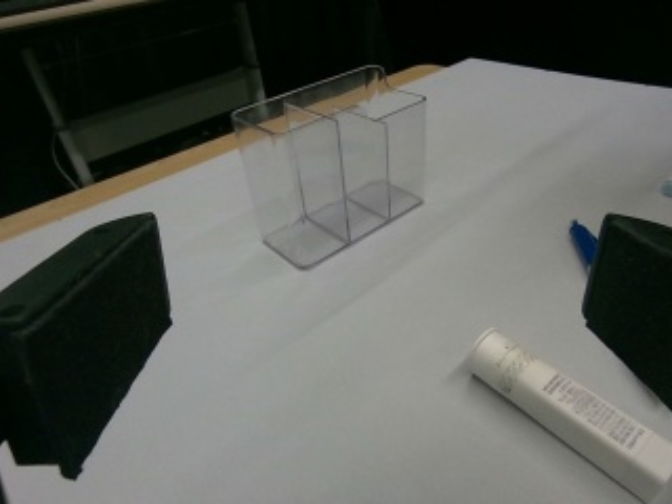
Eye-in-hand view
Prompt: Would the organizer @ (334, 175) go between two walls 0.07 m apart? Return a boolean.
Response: False

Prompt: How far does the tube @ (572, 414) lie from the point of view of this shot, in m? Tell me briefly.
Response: The camera sees the tube @ (572, 414) at a depth of 0.190 m.

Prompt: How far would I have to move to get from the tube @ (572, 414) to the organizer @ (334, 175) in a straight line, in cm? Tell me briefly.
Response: Straight-line distance, the tube @ (572, 414) to the organizer @ (334, 175): 18.9 cm.

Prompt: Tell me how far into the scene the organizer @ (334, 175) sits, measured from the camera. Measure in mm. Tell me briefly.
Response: The organizer @ (334, 175) lies at roughly 298 mm from the camera.

